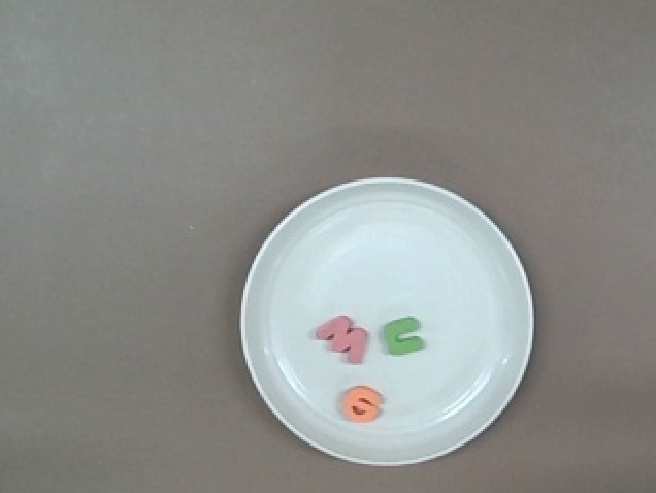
sensor-to-spot at pixel 477,430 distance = 54 cm.
Distance (the spot at pixel 273,124, the spot at pixel 17,176) = 18 cm.
depth reading for the spot at pixel 273,124 = 57 cm.
straight-line distance the spot at pixel 489,141 to the spot at pixel 89,254 = 29 cm.
d(the spot at pixel 477,430, the spot at pixel 304,279) = 16 cm.
